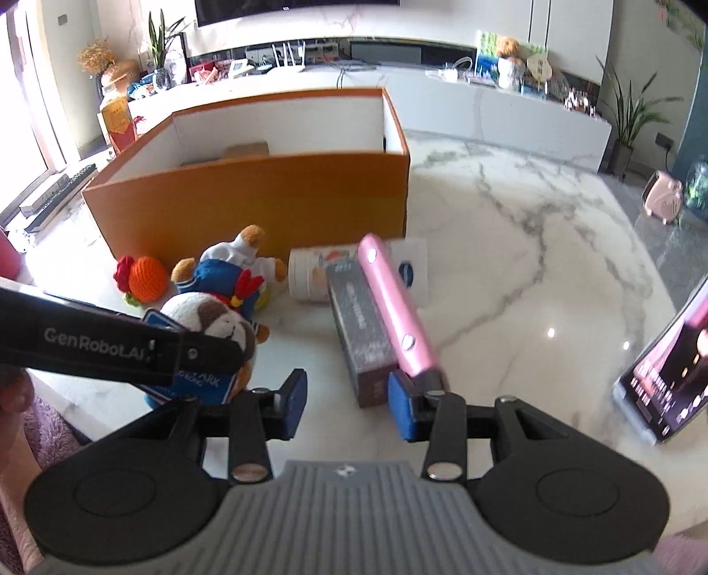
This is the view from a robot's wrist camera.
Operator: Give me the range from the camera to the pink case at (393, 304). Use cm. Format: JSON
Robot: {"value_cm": 17.9}
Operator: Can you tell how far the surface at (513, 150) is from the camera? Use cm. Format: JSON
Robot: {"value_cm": 144.3}
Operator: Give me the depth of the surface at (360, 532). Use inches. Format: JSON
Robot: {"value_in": 1.7}
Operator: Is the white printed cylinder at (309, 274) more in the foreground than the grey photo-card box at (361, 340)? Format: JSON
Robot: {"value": false}
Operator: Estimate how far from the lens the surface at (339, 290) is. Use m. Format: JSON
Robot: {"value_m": 0.207}
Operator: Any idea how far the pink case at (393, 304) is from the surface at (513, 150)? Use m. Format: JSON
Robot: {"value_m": 1.697}
